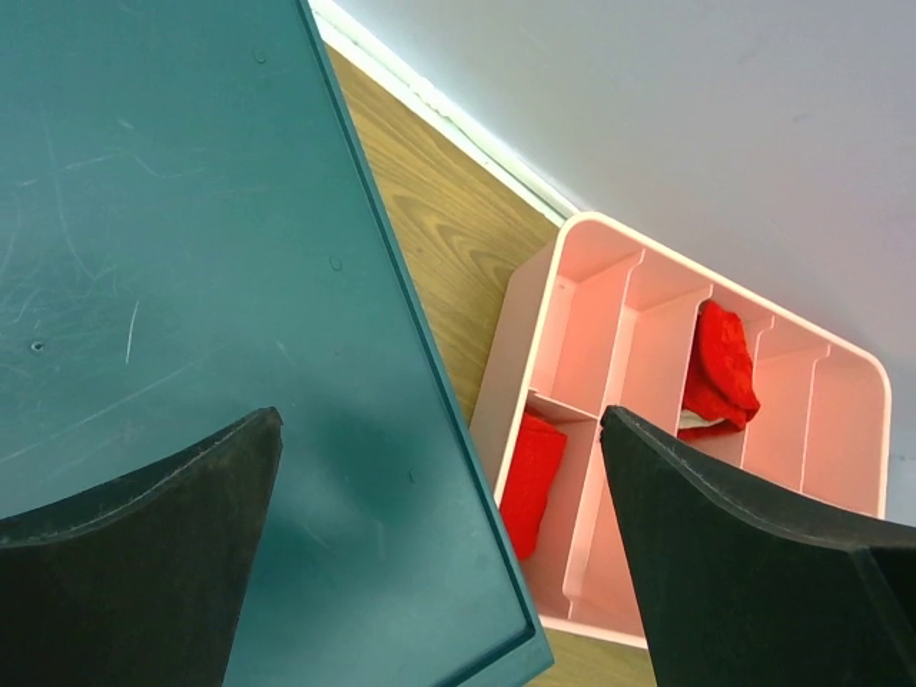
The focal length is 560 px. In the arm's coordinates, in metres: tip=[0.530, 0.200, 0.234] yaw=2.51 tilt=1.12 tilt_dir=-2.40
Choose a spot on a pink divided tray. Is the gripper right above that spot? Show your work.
Pink divided tray: at (598, 308)
Going straight down, the gripper lands at: (386, 432)
Gap right in the picture ~ 0.178 m
Gap up in the picture ~ 0.093 m
Picture right, in the arm's axes = (cos(yaw), sin(yaw)) = (cos(2.51), sin(2.51)) = (-0.807, 0.590)
Picture up, in the arm's axes = (-sin(yaw), cos(yaw)) = (-0.590, -0.807)
Move = gap right * picture right + gap up * picture up = 0.178 * (-0.807, 0.590) + 0.093 * (-0.590, -0.807) = (-0.199, 0.030) m
New position = tip + move = (0.530, 0.200) + (-0.199, 0.030) = (0.331, 0.230) m
Length of the move = sqrt((-0.199)**2 + 0.030**2) = 0.201 m
Lined up (within 0.02 m)? 0.201 >= 0.02, so no
